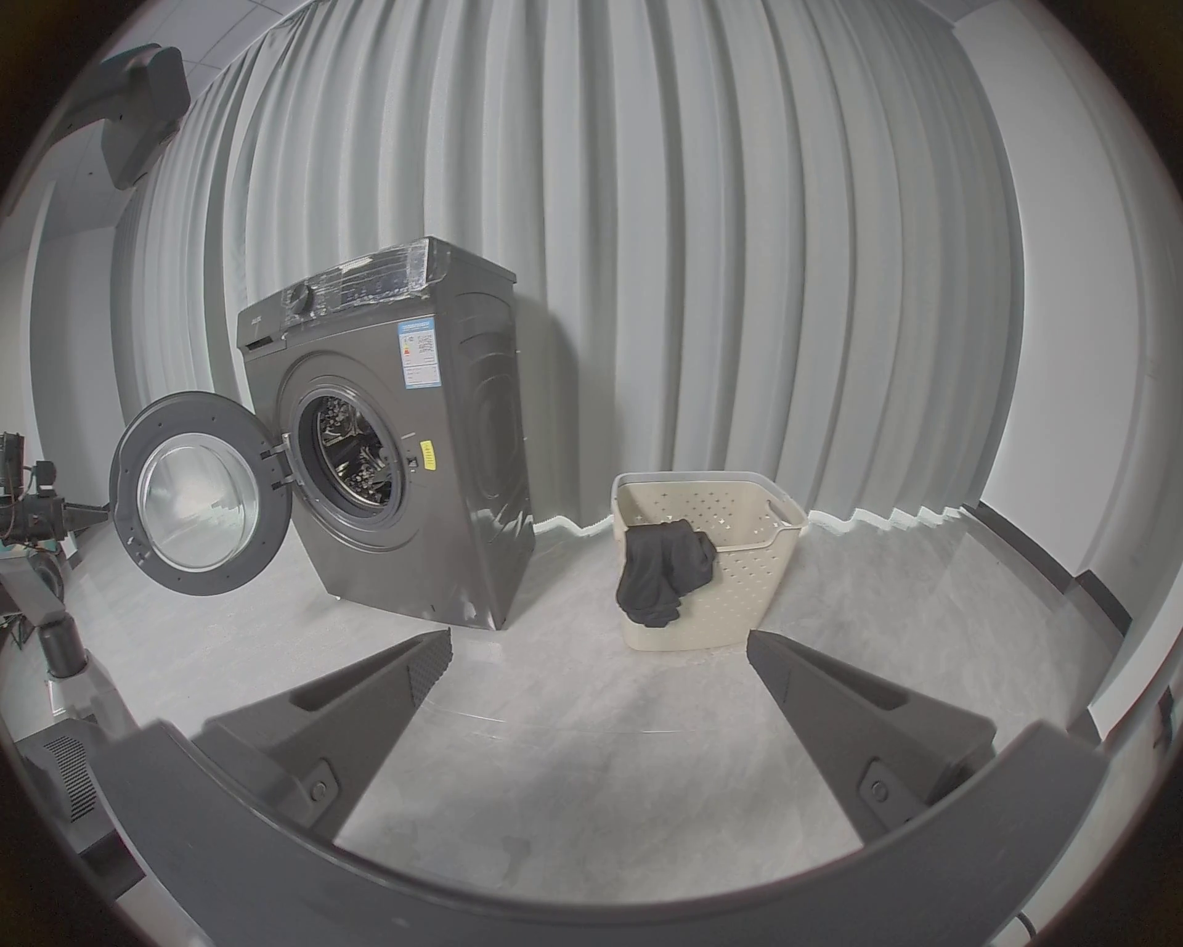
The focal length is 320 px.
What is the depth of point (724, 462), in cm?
108.2
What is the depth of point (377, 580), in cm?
70.0
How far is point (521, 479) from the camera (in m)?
0.900
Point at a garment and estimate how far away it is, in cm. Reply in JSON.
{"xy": [667, 557], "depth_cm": 50.4}
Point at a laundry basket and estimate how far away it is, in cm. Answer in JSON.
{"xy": [749, 518], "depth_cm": 75.5}
